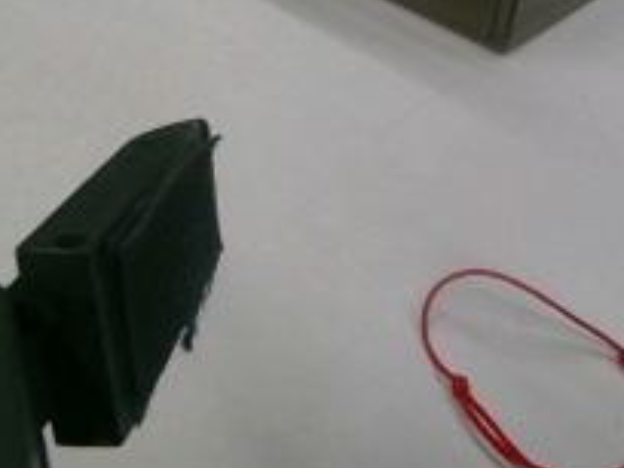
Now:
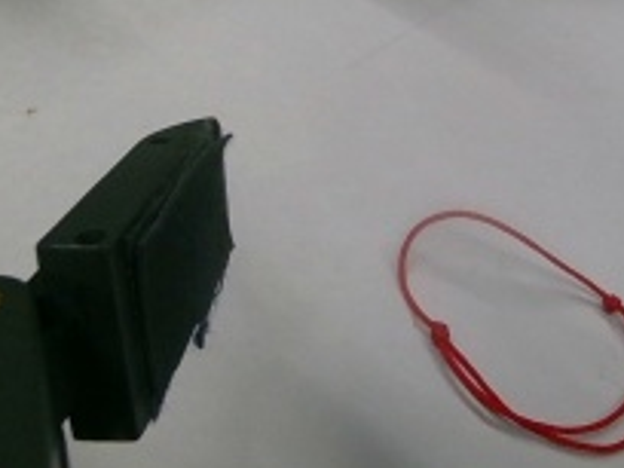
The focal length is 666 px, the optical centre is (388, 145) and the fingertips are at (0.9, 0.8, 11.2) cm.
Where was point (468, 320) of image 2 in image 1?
[488, 374]
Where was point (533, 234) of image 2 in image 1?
[551, 291]
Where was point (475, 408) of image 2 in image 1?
[494, 458]
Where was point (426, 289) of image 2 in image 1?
[448, 344]
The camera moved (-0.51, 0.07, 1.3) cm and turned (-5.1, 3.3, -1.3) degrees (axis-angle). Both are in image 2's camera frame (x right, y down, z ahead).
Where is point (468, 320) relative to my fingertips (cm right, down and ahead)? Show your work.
Same point in image 1: (488, 374)
Lens distortion: small
Without the rotation = (488, 374) rotated by (5.1, -3.3, 1.3) degrees = (443, 310)
Shift in x = 443 - 468 = -25 px
Pixels from centre = 443 - 388 = 55 px
Depth = (focal length * move right - pixels from centre * move ahead) / shift = (666 * (-0.51) - 55 * 1.3) / (-25) = (-339.66 - 71.5) / (-25) = -411.16 / (-25) = 16.4 cm
Right of the camera = (x - centre x) * depth / focal length = (468 - 388) * 16.4 / 666 = 2.0 cm
Down from the camera = (y - centre y) * depth / focal length = (320 - 145) * 16.4 / 666 = 4.3 cm
From the fingertips = (right, down, depth) - fingertips = (2.0, 4.3, 16.4) - (0.9, 0.8, 11.2) = (1.1, 3.5, 5.2) cm
Between the fingers? no
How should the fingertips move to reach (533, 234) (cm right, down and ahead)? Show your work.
Same point in image 1: (551, 291)
Lens distortion: small
Without the rotation = (551, 291) rotated by (5.1, -3.3, 1.3) degrees = (506, 232)
Shift in x = 506 - 533 = -27 px
Pixels from centre = 506 - 388 = 118 px
Depth = (focal length * move right - pixels from centre * move ahead) / shift = (666 * (-0.51) - 118 * 1.3) / (-27) = (-339.66 - 153.4) / (-27) = -493.06 / (-27) = 18.3 cm
Right of the camera = (x - centre x) * depth / focal length = (533 - 388) * 18.3 / 666 = 4.0 cm
Down from the camera = (y - centre y) * depth / focal length = (234 - 145) * 18.3 / 666 = 2.4 cm
From the fingertips = (right, down, depth) - fingertips = (4.0, 2.4, 18.3) - (0.9, 0.8, 11.2) = (3.1, 1.6, 7.1) cm
Between the fingers? no
